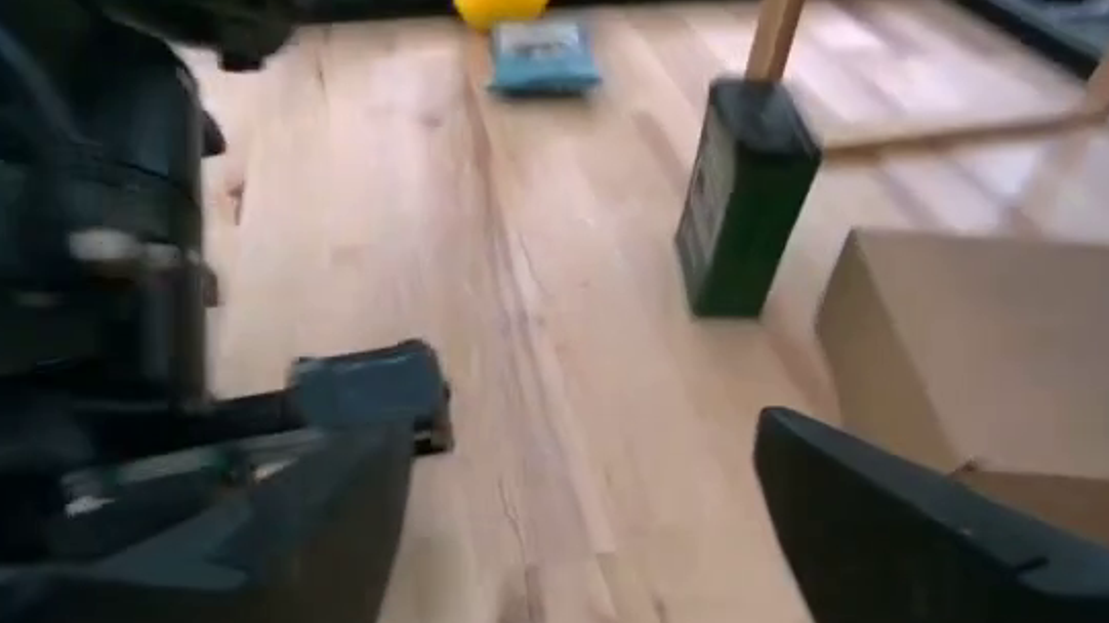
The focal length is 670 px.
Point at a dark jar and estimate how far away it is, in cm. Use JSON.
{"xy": [745, 197], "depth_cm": 23.7}
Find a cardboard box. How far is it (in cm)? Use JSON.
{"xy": [1001, 353], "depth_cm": 20.0}
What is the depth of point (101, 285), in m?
0.14
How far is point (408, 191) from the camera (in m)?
0.34
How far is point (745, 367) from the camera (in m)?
0.26
